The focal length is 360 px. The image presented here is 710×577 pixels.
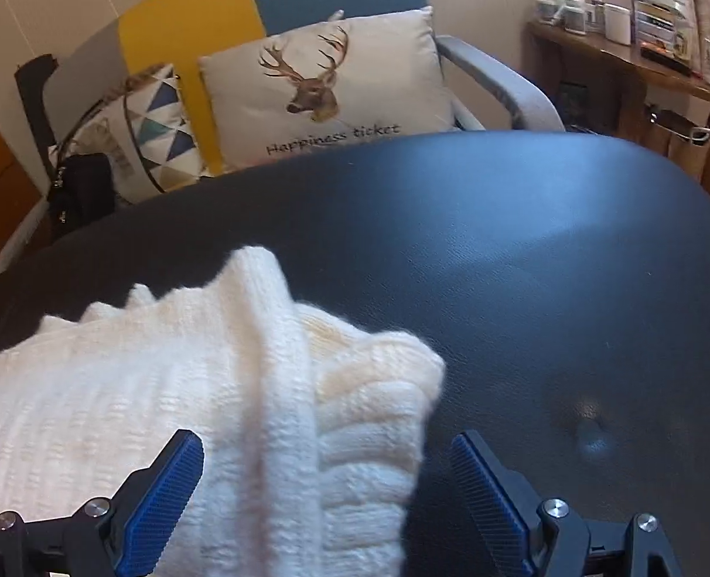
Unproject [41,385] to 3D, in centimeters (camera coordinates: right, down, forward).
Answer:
(-22.9, 6.4, 18.3)

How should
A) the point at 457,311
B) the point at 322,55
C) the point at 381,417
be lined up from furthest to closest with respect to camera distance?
the point at 322,55 > the point at 457,311 > the point at 381,417

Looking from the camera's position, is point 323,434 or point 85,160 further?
point 85,160

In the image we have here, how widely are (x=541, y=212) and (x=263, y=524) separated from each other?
268 millimetres

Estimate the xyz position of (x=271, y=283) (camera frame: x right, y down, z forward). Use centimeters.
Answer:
(-4.8, -0.3, 20.4)

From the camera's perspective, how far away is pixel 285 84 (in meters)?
0.626

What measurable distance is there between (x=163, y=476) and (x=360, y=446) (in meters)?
0.075

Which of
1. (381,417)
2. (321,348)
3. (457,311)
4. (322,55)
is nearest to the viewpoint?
(381,417)

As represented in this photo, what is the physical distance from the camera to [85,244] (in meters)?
0.396

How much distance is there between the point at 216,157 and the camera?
2.580ft

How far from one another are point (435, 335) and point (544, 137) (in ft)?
0.903

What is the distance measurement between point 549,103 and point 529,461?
0.486 m

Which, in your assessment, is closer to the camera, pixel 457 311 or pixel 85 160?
pixel 457 311

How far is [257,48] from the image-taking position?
612mm

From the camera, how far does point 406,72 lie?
615 mm

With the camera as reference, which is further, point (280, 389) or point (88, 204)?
point (88, 204)

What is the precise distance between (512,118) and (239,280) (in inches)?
16.96

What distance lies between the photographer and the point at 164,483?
0.075 m

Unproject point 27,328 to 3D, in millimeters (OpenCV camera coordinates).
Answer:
(-408, 36, 312)

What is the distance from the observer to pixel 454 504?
136 millimetres

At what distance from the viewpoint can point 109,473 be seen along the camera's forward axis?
0.422 feet

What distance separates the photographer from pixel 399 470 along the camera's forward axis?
0.125 m

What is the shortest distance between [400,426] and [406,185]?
21.8 centimetres
